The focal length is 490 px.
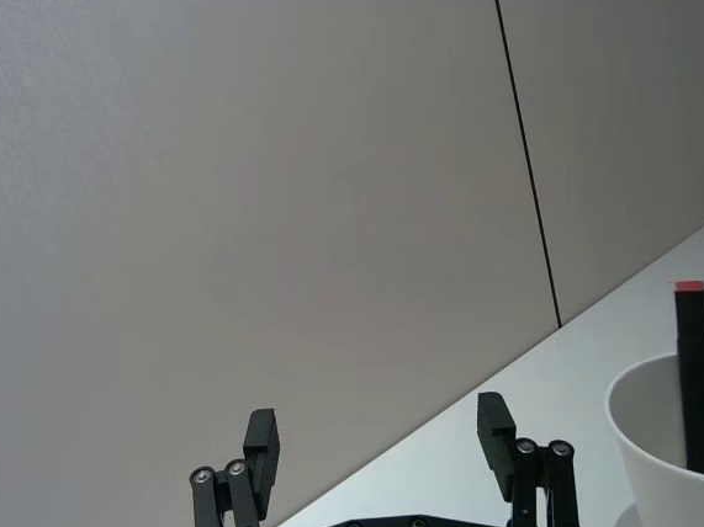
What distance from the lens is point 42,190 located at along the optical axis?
0.273 m

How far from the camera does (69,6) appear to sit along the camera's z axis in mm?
265

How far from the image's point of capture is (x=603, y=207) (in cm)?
52.3

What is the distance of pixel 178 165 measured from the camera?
1.006 feet

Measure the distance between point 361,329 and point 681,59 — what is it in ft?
1.631

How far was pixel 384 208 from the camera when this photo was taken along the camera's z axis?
38.8 centimetres

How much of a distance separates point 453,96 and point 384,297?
0.583 feet

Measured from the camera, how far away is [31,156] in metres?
0.268

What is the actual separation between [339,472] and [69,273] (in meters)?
0.254

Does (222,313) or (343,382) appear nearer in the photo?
(222,313)

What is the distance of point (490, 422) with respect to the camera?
16.3 cm

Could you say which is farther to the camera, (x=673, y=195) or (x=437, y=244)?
(x=673, y=195)

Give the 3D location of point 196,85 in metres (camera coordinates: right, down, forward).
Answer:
(-0.098, -0.112, 0.304)

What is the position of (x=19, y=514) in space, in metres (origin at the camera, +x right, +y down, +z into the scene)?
(-0.197, 0.149, 0.290)

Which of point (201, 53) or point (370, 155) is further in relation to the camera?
point (370, 155)

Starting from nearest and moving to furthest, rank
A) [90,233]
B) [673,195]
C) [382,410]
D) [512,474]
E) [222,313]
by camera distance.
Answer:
[512,474] < [90,233] < [222,313] < [382,410] < [673,195]

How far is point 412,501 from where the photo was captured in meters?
0.355

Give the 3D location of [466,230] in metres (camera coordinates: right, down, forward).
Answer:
(0.103, -0.029, 0.434)

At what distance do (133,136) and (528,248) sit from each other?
0.363 metres

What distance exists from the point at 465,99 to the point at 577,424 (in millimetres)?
280

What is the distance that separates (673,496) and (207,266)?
0.277 metres

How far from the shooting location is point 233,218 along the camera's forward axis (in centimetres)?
33.0

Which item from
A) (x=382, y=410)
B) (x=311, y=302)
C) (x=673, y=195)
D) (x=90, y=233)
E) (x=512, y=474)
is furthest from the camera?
(x=673, y=195)
